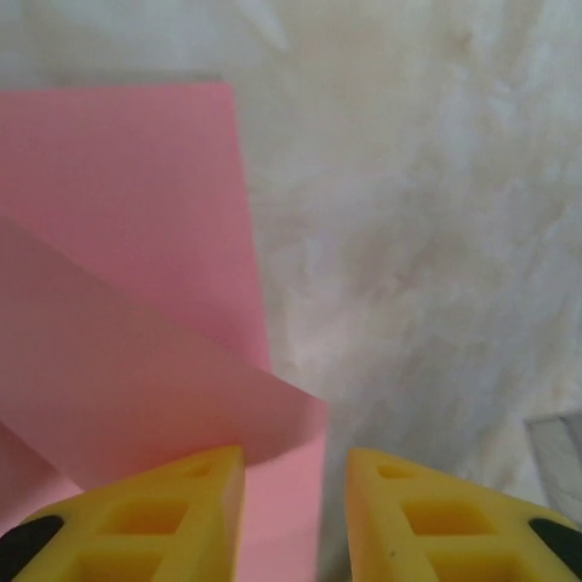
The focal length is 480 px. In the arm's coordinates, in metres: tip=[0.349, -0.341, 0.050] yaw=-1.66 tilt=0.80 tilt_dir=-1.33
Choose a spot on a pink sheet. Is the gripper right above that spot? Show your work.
Pink sheet: pixel (83, 227)
Where the gripper would land: (278, 459)
Gap right in the picture: about -0.024 m
Gap up in the picture: about 0.047 m
Picture right, in the arm's axes = (cos(yaw), sin(yaw)) = (cos(-1.66), sin(-1.66)) = (-0.089, -0.996)
Picture up, in the arm's axes = (-sin(yaw), cos(yaw)) = (0.996, -0.089)
Move = gap right * picture right + gap up * picture up = -0.024 * (-0.089, -0.996) + 0.047 * (0.996, -0.089) = (0.049, 0.020) m
New position = tip + move = (0.349, -0.341) + (0.049, 0.020) = (0.398, -0.321) m
Distance to move = sqrt(0.049^2 + 0.020^2) = 0.053 m
Lined up (within 0.02 m)? 0.053 >= 0.02, so no
